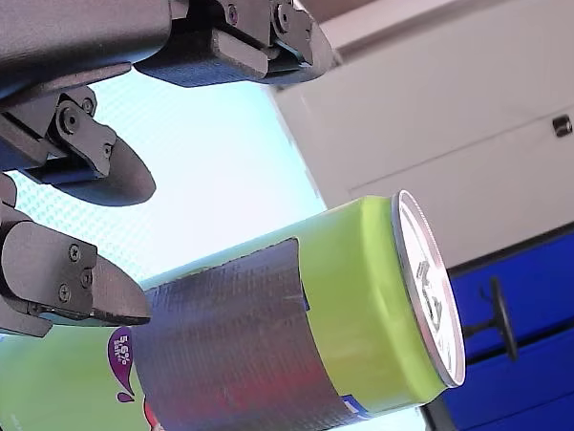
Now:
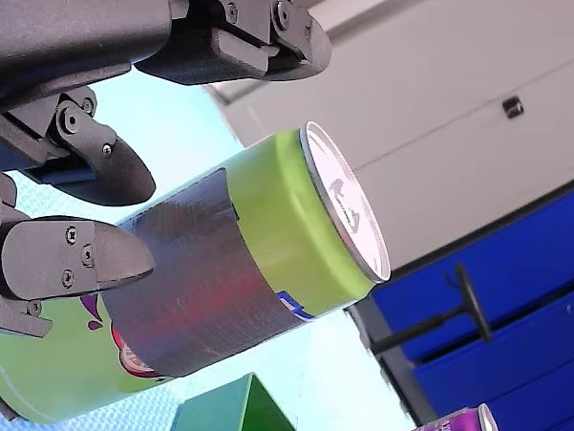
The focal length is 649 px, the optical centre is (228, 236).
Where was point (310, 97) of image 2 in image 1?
[363, 94]
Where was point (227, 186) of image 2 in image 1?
[299, 265]
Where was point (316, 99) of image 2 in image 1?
[368, 96]
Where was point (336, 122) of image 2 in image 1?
[386, 122]
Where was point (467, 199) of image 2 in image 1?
[508, 213]
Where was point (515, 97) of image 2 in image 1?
[565, 117]
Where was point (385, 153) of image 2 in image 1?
[432, 158]
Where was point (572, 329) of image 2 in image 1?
out of view
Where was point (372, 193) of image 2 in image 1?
[415, 196]
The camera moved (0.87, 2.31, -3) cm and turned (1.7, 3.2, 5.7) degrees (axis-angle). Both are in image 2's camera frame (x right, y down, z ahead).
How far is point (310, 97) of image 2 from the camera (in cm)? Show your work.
Same point in image 1: (363, 94)
Lens distortion: too large to triangulate
Depth by eye ≈ 229.4 cm
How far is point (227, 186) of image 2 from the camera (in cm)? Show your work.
Same point in image 1: (299, 265)
Lens distortion: small
Without the rotation = (299, 265) rotated by (-1.7, -3.2, -5.7) degrees = (266, 279)
Shift in y = 279 − 186 = 93 px
Pixels from centre = 279 − 236 = 43 px
Depth = (focal length × move down − pixels from centre × move ahead) ÷ shift = (649 × 2.31 − 43 × (-3)) ÷ 93 = (1499.19 − (-129)) ÷ 93 = 1628.19 ÷ 93 = 17.5 cm
